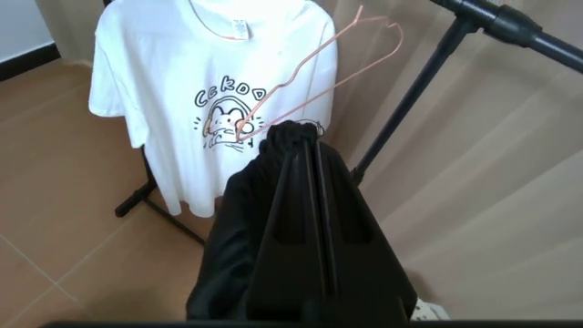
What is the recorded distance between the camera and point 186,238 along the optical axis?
1.303 meters

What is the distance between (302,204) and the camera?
0.098m

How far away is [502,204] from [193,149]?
2.711ft

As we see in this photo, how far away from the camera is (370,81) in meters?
0.797

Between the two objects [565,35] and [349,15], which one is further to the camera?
[349,15]

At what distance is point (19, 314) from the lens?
1.020 metres

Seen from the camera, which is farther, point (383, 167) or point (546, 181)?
point (383, 167)

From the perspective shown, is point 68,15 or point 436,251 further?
point 68,15

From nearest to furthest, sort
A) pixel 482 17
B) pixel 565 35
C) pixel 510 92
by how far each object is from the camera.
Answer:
1. pixel 482 17
2. pixel 565 35
3. pixel 510 92

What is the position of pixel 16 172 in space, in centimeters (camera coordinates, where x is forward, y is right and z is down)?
(130.3, -121.7, 3.4)

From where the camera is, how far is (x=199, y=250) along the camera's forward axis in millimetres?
1281

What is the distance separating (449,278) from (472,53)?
0.851m

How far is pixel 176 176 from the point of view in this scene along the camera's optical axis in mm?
868

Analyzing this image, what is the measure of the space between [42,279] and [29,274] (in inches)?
1.95

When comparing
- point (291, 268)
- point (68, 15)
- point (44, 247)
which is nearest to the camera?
point (291, 268)

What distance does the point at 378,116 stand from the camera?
0.805 metres

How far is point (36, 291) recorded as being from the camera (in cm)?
106.9

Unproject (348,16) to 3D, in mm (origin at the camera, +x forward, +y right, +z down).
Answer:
(692, 132, -345)

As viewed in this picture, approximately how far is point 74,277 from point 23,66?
49.13 inches

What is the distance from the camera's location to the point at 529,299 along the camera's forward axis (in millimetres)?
971

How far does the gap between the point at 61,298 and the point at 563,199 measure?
1.573m

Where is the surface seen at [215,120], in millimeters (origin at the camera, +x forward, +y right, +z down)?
(758, -194, -112)

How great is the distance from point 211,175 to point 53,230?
0.819 meters
